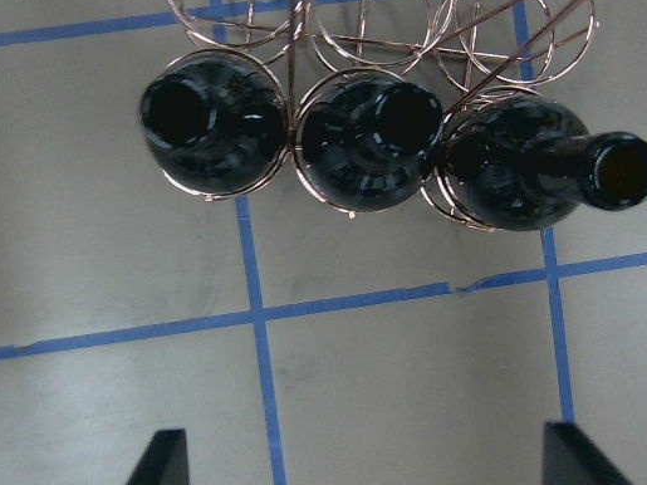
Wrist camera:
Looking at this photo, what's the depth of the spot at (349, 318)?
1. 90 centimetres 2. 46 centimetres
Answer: 2
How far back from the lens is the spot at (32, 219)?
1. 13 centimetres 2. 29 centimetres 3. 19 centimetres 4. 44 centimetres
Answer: 4
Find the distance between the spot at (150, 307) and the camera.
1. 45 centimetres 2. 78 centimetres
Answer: 1
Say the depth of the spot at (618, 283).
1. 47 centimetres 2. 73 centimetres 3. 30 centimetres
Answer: 1
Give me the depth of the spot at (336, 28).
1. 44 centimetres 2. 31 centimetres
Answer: 1
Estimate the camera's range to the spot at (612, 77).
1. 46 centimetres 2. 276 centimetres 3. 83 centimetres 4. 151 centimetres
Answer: 1
